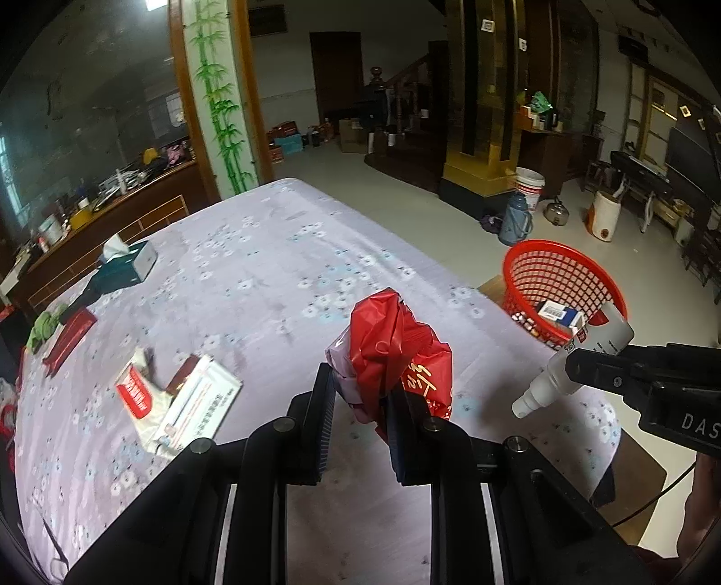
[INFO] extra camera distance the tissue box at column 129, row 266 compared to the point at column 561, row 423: 8 in
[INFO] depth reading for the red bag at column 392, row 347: 4 in
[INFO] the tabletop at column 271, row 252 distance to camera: 17 in
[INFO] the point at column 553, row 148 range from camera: 69 in
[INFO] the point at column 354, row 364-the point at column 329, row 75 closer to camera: the point at column 354, row 364
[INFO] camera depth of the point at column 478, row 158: 66 in
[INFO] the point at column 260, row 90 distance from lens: 128 in
